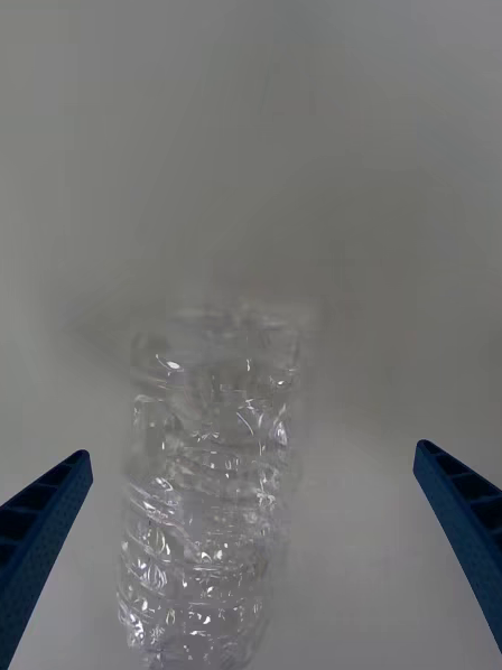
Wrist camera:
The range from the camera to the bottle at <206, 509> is 7.5 inches.
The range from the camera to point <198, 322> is 7.1 inches.
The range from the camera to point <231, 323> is 7.0 inches.
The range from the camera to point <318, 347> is 6.9 inches.
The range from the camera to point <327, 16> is 6.2 inches.
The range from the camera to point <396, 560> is 7.1 inches.
